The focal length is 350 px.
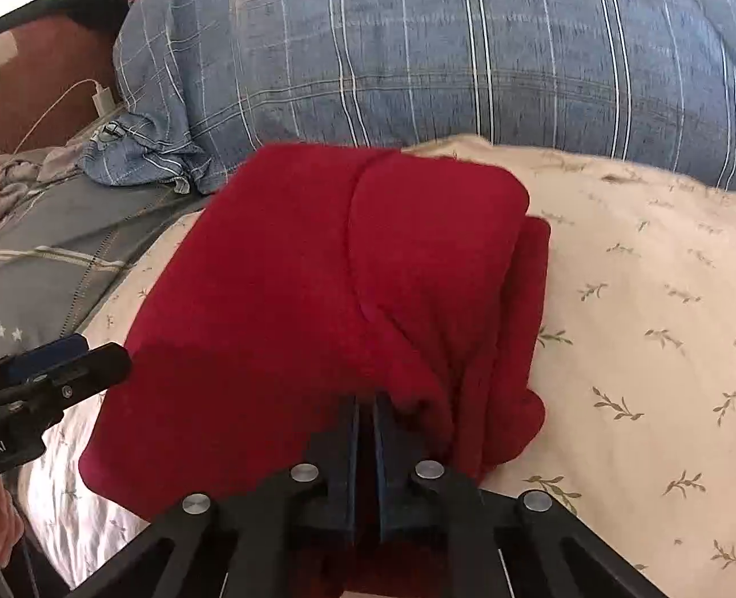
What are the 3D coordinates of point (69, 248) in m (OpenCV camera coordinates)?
(-0.377, -0.069, 0.323)

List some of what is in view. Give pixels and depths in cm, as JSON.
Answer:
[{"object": "red cloth", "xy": [311, 292], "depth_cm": 14.0}]

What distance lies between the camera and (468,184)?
16.1cm

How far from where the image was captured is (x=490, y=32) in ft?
0.907

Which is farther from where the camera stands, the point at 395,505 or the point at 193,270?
the point at 193,270

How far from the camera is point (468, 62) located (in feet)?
0.985

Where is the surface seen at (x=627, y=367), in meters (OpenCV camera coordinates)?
(0.128, 0.032, 0.136)

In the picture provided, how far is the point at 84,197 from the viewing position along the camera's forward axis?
0.361m

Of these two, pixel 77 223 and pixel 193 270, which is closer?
pixel 193 270

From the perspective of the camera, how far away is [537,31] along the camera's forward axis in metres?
0.257

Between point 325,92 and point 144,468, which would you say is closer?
point 144,468

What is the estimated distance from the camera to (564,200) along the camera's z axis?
0.251 meters

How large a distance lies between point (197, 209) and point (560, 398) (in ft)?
1.596

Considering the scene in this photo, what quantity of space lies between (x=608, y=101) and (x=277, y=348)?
1.280ft

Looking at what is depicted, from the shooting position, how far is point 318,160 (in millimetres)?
199

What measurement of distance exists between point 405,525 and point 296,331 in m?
0.087

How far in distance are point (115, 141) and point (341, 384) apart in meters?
0.571

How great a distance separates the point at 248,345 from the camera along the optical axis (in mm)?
134
